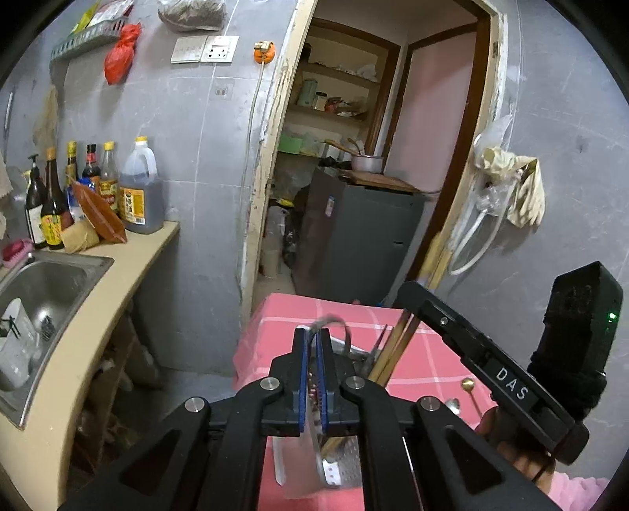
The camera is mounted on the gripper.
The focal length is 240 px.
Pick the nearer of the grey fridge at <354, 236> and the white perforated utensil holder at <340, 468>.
That's the white perforated utensil holder.
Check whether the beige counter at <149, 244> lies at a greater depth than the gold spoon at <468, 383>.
yes
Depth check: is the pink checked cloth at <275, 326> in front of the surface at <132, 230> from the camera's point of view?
yes
